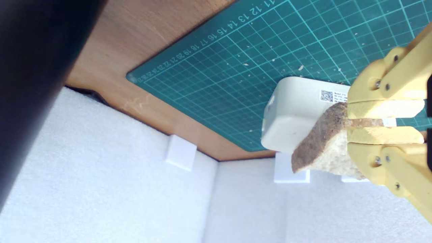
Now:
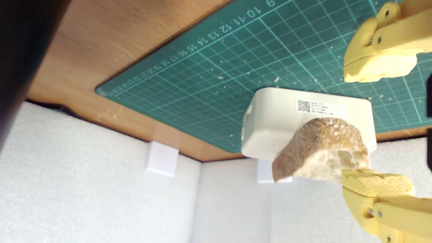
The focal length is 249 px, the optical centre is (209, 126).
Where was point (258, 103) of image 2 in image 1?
[281, 91]
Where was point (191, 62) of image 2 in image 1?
[220, 47]
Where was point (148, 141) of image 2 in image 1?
[169, 134]
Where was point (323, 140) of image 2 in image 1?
[346, 121]
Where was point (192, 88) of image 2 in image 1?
[217, 76]
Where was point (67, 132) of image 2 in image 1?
[96, 117]
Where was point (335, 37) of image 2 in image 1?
[360, 22]
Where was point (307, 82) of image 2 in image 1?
[331, 72]
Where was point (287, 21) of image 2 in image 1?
[315, 4]
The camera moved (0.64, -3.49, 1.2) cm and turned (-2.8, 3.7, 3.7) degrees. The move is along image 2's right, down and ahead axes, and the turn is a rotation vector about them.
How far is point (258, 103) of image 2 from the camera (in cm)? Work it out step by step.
Match in image 1: (281, 91)
Lens distortion: small
With the camera's turn undone = (281, 91) rotated by (2.8, -3.7, -3.7) degrees = (262, 75)
Disparity in y = 75 - 103 = -28 px
Pixels from centre = 75 - 126 = -51 px
Depth = (focal length * move down - pixels from centre * move ahead) / disparity = (249 * (-3.49) - (-51) * 1.2) / (-28) = (-869.01 - (-61.2)) / (-28) = -807.81 / (-28) = 28.9 cm
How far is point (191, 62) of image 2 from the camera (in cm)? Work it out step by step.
Match in image 1: (220, 47)
Lens distortion: small
With the camera's turn undone = (220, 47) rotated by (2.8, -3.7, -3.7) degrees = (198, 33)
Disparity in y = 33 - 62 = -29 px
Pixels from centre = 33 - 126 = -93 px
Depth = (focal length * move down - pixels from centre * move ahead) / disparity = (249 * (-3.49) - (-93) * 1.2) / (-29) = (-869.01 - (-111.6)) / (-29) = -757.41 / (-29) = 26.1 cm
